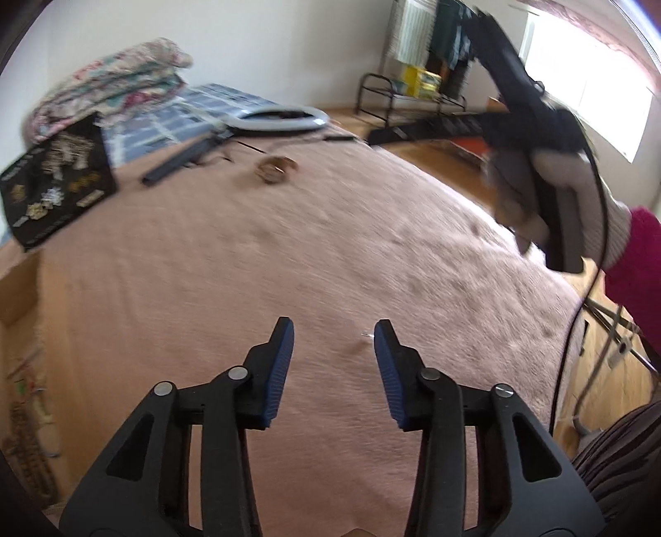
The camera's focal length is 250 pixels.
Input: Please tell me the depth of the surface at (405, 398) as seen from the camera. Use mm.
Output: 70
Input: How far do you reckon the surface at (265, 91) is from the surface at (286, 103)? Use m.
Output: 0.21
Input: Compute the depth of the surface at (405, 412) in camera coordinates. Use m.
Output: 0.07
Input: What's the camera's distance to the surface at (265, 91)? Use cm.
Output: 142
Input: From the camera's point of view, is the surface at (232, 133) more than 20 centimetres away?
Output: Yes.
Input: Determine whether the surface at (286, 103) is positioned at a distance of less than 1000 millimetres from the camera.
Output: No.
